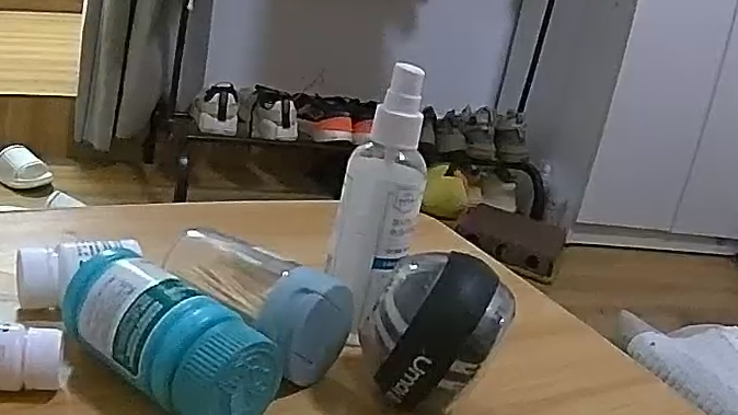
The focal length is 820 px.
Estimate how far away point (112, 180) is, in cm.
198.5
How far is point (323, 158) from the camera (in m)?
2.158
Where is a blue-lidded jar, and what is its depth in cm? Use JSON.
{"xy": [175, 341], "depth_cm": 30.4}
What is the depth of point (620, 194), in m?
2.104
